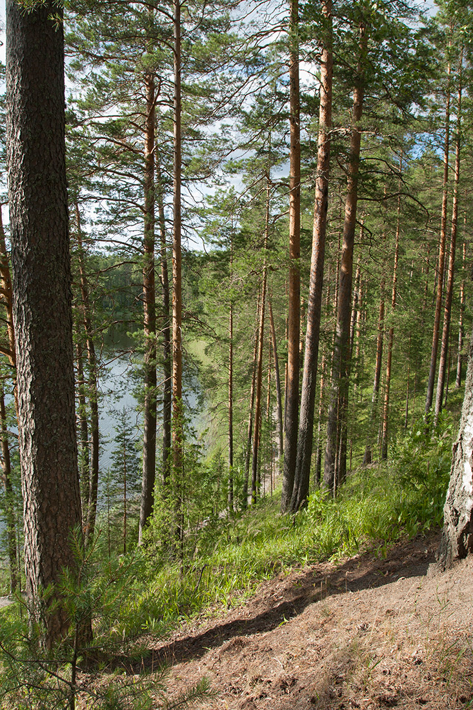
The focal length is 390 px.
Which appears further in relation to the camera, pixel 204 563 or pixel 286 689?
pixel 204 563

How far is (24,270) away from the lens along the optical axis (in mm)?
3139

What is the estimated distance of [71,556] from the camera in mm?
3215

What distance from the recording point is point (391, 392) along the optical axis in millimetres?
23938

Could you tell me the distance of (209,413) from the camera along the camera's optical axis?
64.1 ft

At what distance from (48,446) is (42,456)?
0.09 m

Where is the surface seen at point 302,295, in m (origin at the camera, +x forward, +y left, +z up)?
(18.92, -3.26, 2.89)

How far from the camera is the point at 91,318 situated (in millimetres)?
8273

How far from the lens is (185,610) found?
13.2ft

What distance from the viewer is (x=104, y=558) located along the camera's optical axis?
87.2 inches

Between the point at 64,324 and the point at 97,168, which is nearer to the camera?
the point at 64,324

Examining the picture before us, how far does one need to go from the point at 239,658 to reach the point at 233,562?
1.75 metres

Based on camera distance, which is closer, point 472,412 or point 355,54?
point 472,412

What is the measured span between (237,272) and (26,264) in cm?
533

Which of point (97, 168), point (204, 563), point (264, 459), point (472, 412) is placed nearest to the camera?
point (472, 412)

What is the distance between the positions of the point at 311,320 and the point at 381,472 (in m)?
2.81

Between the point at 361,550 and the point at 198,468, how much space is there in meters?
2.69

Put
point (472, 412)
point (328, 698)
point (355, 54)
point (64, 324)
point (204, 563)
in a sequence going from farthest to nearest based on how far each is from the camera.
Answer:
1. point (355, 54)
2. point (204, 563)
3. point (64, 324)
4. point (472, 412)
5. point (328, 698)

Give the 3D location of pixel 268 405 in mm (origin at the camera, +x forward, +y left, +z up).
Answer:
(25328, -2117, -3324)

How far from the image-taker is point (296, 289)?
778 centimetres

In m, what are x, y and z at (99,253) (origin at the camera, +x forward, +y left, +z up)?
(9.60, 3.40, 2.51)

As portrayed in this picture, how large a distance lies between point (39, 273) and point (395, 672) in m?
3.58

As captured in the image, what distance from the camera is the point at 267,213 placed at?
45.5ft
